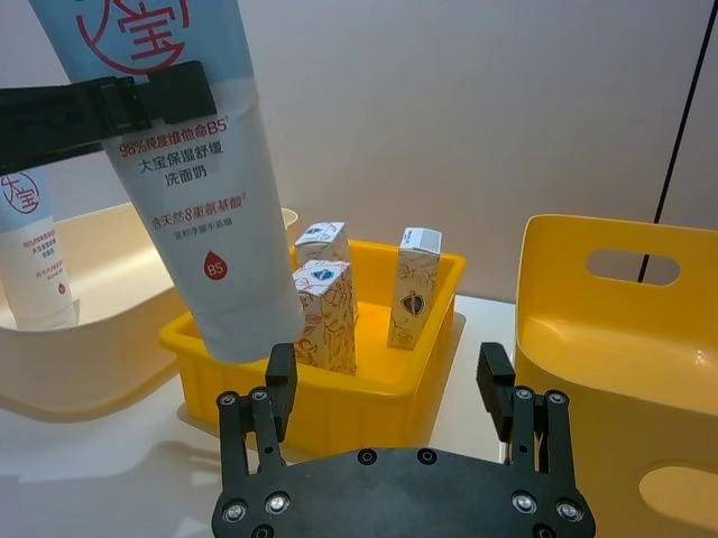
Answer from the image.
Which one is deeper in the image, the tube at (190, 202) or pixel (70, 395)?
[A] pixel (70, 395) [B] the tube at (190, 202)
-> A
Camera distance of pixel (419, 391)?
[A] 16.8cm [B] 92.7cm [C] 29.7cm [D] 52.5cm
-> C
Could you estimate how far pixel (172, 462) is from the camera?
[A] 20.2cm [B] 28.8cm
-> B
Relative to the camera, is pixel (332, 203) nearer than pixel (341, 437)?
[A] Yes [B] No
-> B
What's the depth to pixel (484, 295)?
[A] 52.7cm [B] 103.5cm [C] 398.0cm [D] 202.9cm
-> A
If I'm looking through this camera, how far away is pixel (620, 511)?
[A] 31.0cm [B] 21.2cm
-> B
